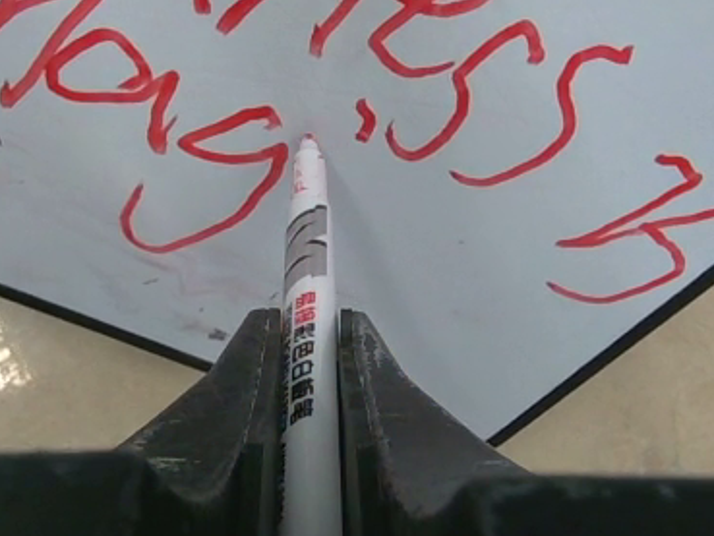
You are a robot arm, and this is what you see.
Query: please estimate depth for the surface at (297, 415)
Give it in centimetres.
Result: 11.5 centimetres
Query: closer to camera: the surface at (550, 374) or the surface at (647, 204)?
Result: the surface at (647, 204)
Query: What distance separates the surface at (24, 4) from the camera in centimetres?
Result: 17.0 centimetres
Query: Say the depth of the surface at (351, 49). Give it in centimetres.
Result: 17.9 centimetres
Query: Please report the distance between the lens and the surface at (231, 146). Give it in centimetres.
Result: 19.8 centimetres
Query: what is distance of the surface at (86, 47) to the camera
Give it in centimetres.
Result: 17.7 centimetres
